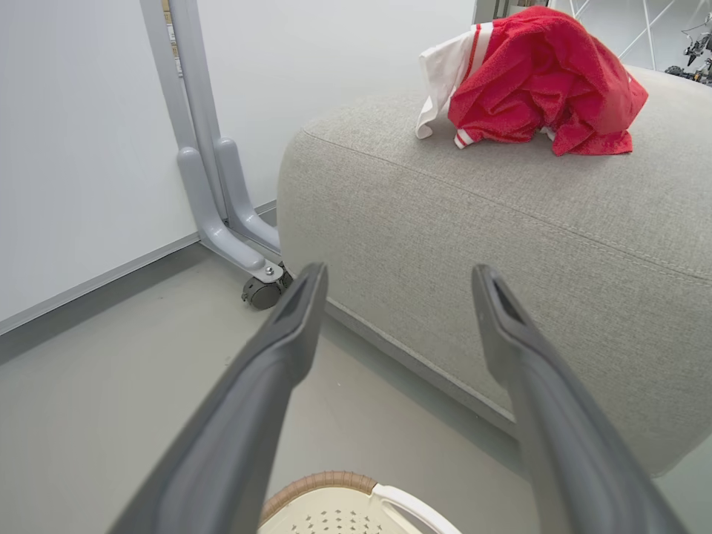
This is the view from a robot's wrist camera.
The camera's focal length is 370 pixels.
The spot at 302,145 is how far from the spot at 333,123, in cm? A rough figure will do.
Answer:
5 centimetres
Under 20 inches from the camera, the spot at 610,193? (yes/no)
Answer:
Yes
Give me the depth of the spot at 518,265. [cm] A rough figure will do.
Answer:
30 centimetres
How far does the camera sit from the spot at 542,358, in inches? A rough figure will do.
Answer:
3 inches
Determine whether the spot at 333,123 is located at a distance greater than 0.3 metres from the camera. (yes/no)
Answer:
Yes
